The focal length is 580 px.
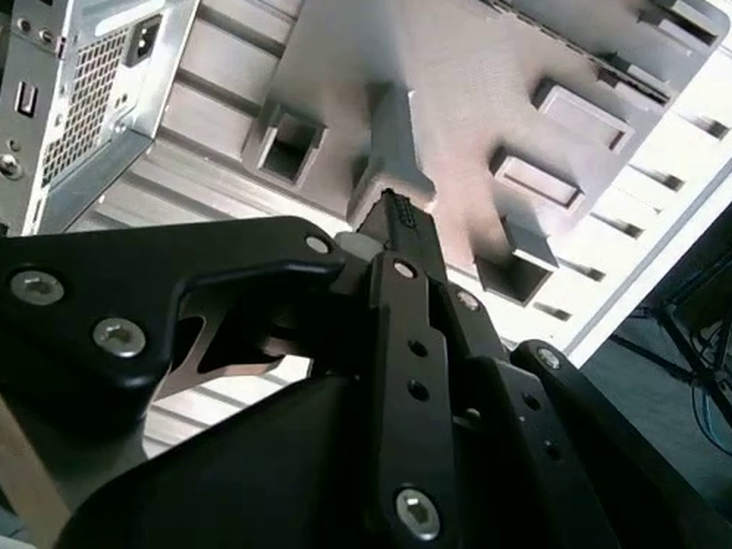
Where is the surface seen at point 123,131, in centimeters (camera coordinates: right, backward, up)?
(-14.3, -33.9, 8.5)

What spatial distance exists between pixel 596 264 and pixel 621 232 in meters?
0.028

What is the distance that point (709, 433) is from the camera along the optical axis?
155.3cm

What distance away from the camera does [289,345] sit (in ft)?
0.378

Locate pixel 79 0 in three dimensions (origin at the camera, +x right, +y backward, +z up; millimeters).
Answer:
(-86, -170, 82)

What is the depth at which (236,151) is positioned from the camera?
0.369 meters

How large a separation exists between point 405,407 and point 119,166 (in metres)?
0.283

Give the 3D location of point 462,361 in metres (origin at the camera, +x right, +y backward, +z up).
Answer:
(0.018, -0.110, -0.016)

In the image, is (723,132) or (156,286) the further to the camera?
(723,132)

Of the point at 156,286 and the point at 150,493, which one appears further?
the point at 156,286

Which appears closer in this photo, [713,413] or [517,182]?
[517,182]

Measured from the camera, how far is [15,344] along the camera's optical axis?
7.0 cm

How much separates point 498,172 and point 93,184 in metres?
0.227

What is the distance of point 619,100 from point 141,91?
11.02 inches

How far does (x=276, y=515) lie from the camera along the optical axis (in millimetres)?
66

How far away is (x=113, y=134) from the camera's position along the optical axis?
320 millimetres

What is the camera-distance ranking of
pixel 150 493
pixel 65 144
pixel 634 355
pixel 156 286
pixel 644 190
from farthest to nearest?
pixel 634 355 → pixel 644 190 → pixel 65 144 → pixel 156 286 → pixel 150 493

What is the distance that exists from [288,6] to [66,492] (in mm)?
310

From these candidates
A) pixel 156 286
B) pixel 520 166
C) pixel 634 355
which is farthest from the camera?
pixel 634 355

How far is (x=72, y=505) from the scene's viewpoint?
66 mm

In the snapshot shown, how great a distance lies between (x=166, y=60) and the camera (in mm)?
328

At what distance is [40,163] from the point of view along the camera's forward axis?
19.5 cm

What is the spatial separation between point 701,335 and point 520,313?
3.665 feet
